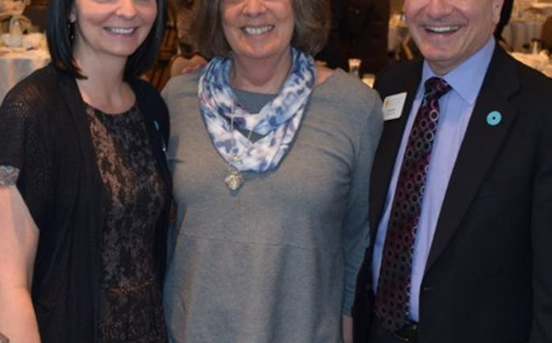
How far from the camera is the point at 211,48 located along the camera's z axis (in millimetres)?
2279

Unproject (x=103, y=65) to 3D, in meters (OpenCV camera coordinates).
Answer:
(-0.32, -0.20, 2.05)

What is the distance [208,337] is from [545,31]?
1258cm

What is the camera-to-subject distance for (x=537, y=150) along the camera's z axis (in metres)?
2.03

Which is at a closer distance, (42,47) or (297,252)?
(297,252)

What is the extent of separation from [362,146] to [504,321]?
441 mm

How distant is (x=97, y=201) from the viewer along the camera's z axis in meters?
1.96

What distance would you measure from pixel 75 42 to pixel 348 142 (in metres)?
0.57

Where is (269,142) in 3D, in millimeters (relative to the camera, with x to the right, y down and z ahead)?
(-13, -56, 2129)

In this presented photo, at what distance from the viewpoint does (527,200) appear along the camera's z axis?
204cm

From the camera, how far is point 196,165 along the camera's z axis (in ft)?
7.11

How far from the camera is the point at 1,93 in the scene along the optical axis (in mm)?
7997

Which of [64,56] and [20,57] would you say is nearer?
[64,56]

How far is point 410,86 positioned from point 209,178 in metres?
0.47

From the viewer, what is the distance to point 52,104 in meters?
1.94

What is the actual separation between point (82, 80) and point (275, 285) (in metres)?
0.53

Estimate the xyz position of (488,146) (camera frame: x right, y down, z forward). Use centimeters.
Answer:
(39, -5, 205)

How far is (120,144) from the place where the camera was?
6.76ft

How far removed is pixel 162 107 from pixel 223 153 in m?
0.17

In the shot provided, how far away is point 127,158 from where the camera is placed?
81.1 inches
